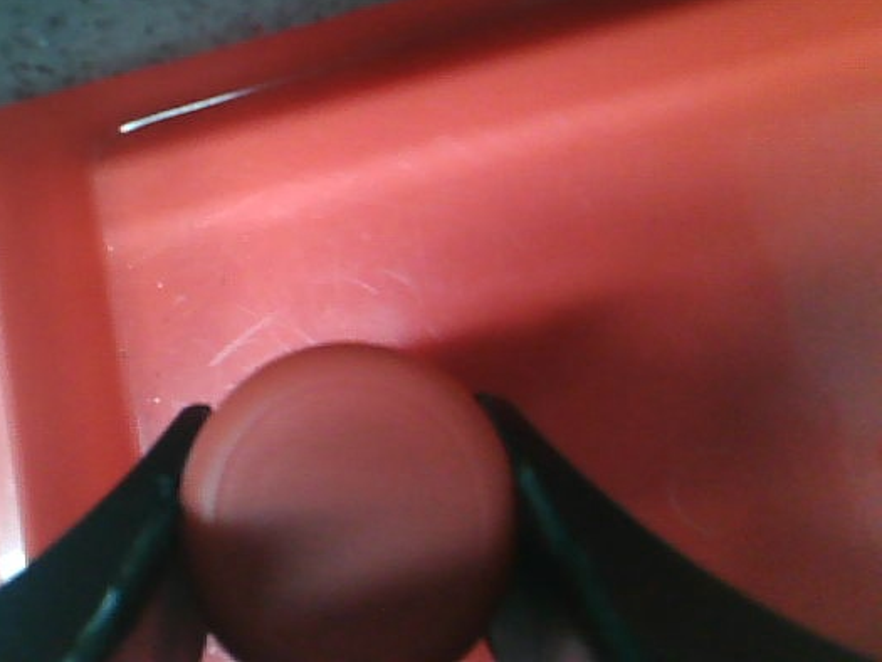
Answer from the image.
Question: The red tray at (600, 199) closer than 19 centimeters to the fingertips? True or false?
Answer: True

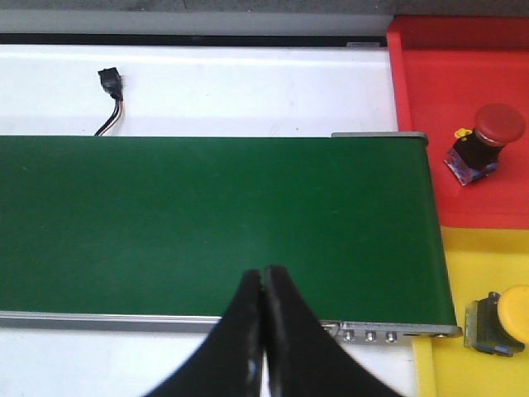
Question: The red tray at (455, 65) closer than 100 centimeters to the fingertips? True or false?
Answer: True

